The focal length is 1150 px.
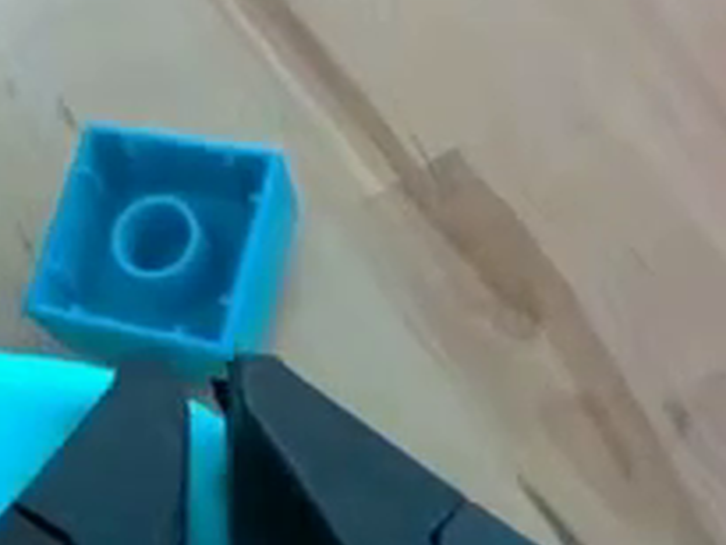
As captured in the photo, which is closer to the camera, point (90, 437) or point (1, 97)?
point (90, 437)

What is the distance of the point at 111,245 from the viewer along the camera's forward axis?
0.544 ft

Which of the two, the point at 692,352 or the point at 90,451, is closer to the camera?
the point at 90,451

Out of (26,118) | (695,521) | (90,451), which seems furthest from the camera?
(26,118)

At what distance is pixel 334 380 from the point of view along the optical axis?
0.558 ft

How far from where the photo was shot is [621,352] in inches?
6.61

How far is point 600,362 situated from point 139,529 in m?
0.107

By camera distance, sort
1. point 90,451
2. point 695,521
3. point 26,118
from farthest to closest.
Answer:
point 26,118 > point 695,521 > point 90,451

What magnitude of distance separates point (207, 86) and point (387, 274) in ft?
0.145

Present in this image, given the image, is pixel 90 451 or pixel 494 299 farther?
pixel 494 299

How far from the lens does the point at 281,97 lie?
18.6cm

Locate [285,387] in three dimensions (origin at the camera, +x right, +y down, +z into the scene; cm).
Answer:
(-0.7, 1.0, 9.9)

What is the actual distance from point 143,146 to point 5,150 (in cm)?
3.8

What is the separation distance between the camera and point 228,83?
0.188 meters

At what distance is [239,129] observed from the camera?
0.185 meters

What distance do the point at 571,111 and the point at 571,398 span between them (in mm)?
43

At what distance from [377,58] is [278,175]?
3.6cm

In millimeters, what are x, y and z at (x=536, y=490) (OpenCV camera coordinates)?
(22, 29, 163)

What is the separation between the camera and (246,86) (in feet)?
0.615

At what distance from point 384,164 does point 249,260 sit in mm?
30

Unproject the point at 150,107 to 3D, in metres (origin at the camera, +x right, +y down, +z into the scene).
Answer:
(-0.035, -0.027, 0.188)

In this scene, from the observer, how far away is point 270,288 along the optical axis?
0.169m

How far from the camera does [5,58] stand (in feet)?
0.637
